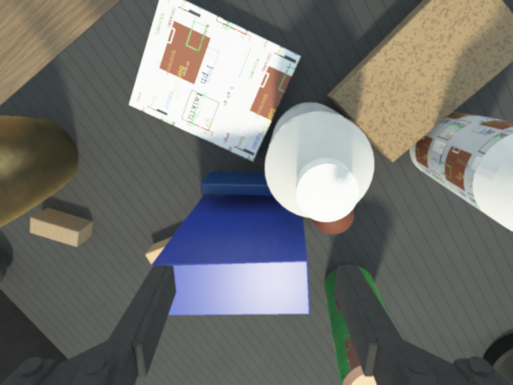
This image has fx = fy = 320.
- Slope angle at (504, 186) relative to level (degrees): 66 degrees
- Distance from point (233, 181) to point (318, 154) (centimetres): 13.3 centimetres
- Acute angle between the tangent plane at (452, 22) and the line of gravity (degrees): 90 degrees
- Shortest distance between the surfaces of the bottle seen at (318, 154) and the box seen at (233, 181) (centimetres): 0.4 centimetres
